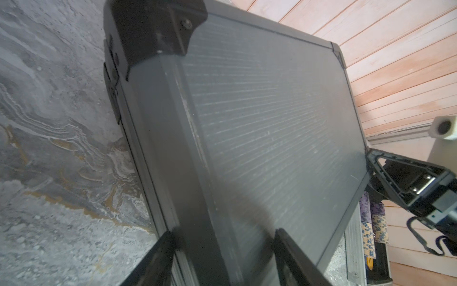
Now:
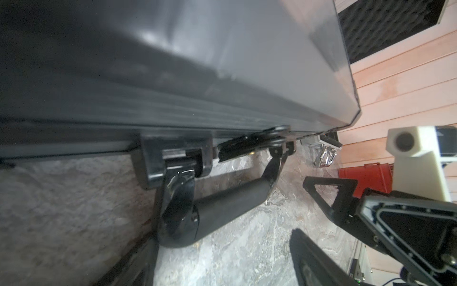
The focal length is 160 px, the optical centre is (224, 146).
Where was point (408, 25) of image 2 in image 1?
out of view
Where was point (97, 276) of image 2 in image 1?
out of view
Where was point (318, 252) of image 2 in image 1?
on the gripper
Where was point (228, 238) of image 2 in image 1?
out of view
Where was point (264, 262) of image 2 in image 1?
out of view
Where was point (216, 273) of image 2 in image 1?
out of view
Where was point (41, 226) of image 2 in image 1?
out of view
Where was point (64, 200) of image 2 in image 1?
out of view
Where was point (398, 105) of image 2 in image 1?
out of view
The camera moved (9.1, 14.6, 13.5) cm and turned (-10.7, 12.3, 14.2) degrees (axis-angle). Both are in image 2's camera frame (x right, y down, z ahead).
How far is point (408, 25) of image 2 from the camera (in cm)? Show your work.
Match in image 1: out of view, so can't triangulate
Depth by eye ≈ 33.7 cm
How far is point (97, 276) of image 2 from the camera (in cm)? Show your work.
Match in image 1: out of view, so can't triangulate
Depth by eye ≈ 7.7 cm
